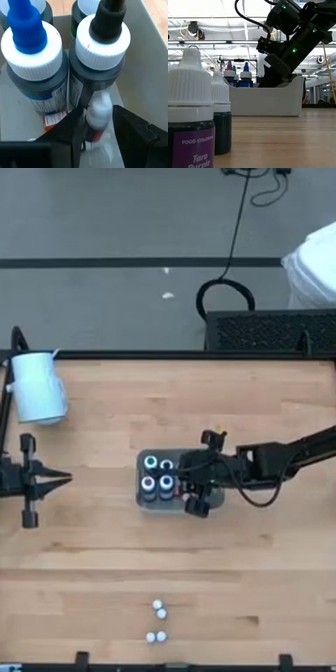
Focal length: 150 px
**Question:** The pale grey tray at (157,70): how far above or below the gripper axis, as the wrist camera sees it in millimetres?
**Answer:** Go 26 millimeters up.

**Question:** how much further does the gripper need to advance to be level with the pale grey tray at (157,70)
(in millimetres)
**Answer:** 14 millimeters along the approach axis.

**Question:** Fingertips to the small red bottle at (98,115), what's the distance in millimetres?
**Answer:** Around 5 millimeters to the small red bottle at (98,115).

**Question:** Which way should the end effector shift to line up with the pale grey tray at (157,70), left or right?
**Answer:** Hmm, right.

